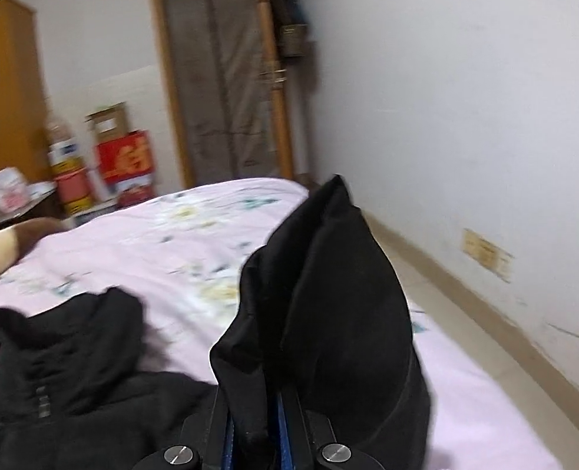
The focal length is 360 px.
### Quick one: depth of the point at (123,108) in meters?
about 2.390 metres

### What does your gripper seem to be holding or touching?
Black fabric

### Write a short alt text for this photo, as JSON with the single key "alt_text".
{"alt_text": "A gripper at a bed with a pale floral sheet, with black clothing in view and a white wall to the right"}

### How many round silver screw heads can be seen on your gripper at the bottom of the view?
Two

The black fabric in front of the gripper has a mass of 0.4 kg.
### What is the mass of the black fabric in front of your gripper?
0.4 kg

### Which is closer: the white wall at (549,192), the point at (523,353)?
the white wall at (549,192)

